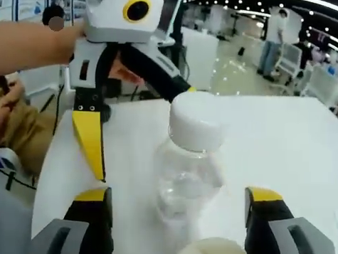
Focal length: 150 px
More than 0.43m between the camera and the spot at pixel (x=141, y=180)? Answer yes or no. No
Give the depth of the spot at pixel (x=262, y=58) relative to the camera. Depth: 263.2cm.
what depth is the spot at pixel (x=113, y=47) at Its depth is about 14.3cm.
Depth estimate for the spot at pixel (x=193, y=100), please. Somewhere near 8.0cm.
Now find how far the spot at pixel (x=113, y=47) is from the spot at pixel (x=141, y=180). I'd say 19.5cm.
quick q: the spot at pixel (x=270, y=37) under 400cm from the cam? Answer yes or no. Yes
